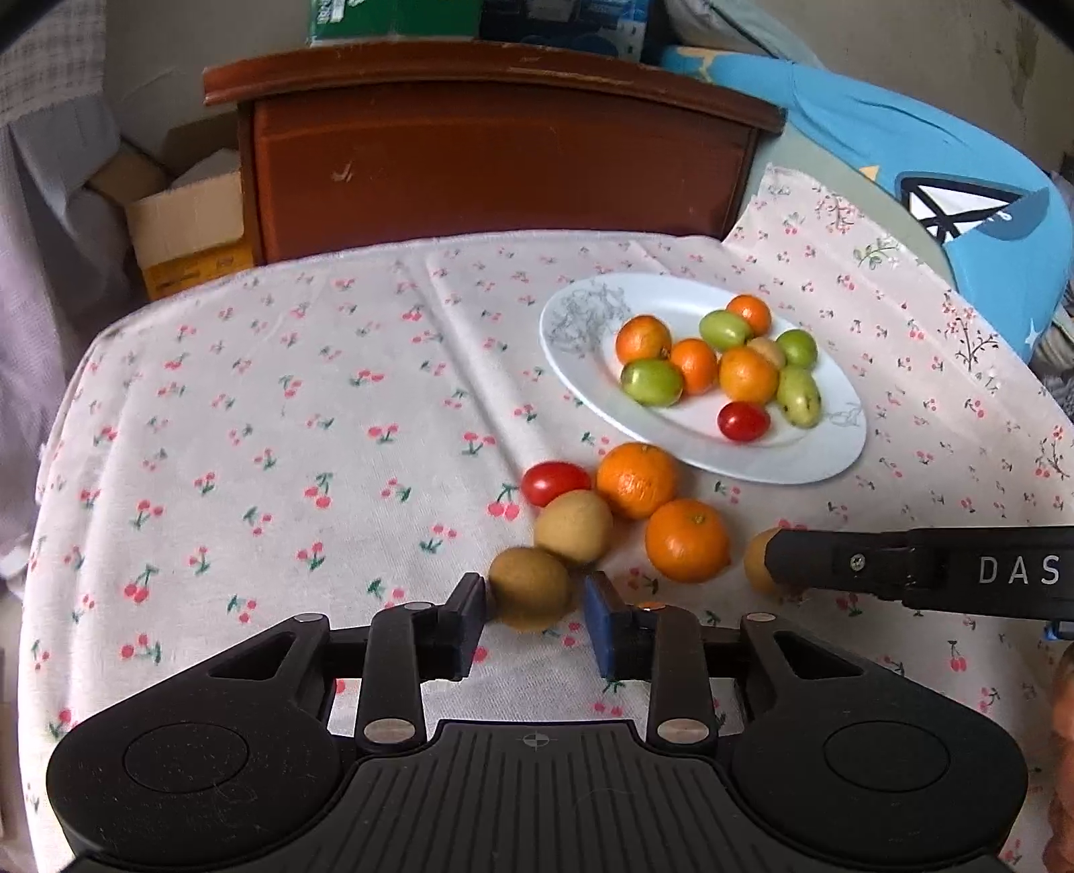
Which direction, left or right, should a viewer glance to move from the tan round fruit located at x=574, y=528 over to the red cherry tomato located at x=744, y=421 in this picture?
right

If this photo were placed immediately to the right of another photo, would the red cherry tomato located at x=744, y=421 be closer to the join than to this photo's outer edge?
no

